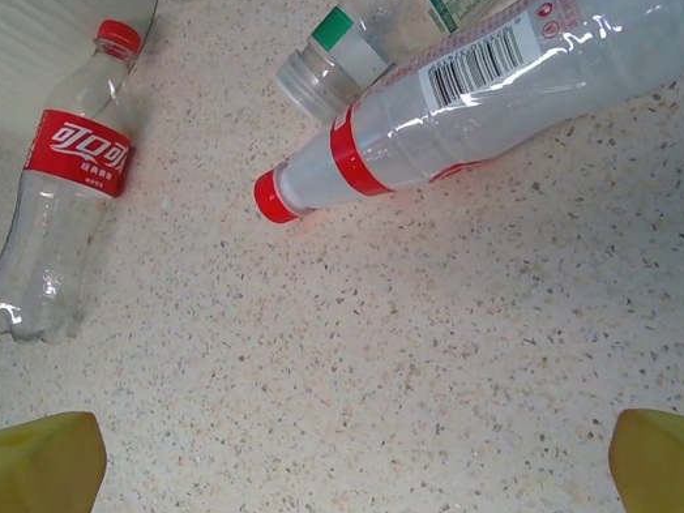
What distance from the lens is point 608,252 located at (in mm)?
203

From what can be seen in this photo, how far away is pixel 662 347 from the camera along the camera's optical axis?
18.6cm

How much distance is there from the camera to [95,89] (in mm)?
379

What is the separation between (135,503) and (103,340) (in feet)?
0.372

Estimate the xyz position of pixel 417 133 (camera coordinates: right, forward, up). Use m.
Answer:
(0.031, 0.208, 0.050)

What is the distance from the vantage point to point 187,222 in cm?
34.5

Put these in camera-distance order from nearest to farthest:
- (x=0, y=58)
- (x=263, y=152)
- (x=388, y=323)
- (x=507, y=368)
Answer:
(x=507, y=368)
(x=388, y=323)
(x=263, y=152)
(x=0, y=58)

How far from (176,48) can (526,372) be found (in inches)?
13.90

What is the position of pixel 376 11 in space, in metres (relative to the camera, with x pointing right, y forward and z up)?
(0.016, 0.239, 0.116)

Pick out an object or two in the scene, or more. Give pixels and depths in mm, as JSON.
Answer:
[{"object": "red-label bottle", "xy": [59, 210], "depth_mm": 354}, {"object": "capless bottle", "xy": [379, 1], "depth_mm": 237}, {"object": "red-capped bottle", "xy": [490, 93], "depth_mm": 190}]

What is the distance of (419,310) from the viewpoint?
241 millimetres

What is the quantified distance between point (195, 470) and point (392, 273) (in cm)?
16.0

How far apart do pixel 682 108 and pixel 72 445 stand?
9.19 inches

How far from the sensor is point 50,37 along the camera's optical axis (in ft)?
1.215

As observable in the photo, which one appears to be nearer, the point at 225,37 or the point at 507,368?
the point at 507,368

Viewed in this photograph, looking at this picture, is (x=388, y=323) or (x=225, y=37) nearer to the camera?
(x=388, y=323)

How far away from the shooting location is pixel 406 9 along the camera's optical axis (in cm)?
23.7

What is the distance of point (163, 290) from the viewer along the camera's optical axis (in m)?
0.341
